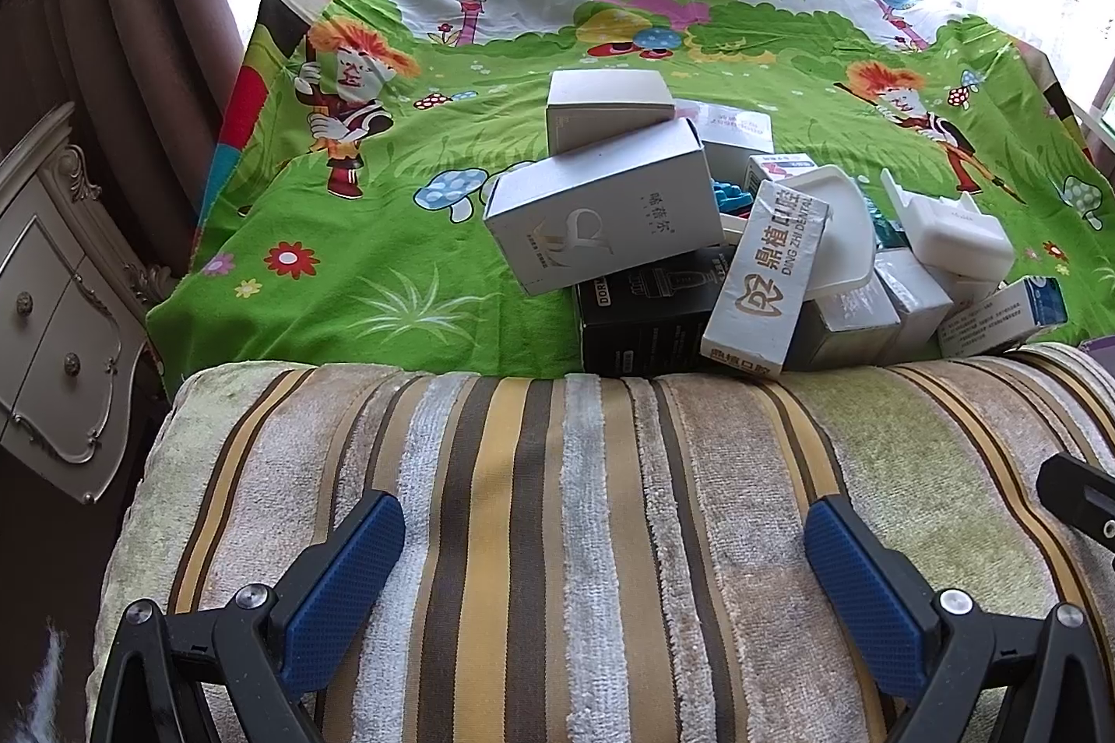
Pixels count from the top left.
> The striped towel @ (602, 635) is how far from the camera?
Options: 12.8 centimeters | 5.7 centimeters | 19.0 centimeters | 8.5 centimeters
8.5 centimeters
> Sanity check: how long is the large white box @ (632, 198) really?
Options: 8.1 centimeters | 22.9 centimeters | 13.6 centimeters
8.1 centimeters
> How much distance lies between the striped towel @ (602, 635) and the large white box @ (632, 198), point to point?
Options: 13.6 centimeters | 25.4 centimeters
13.6 centimeters
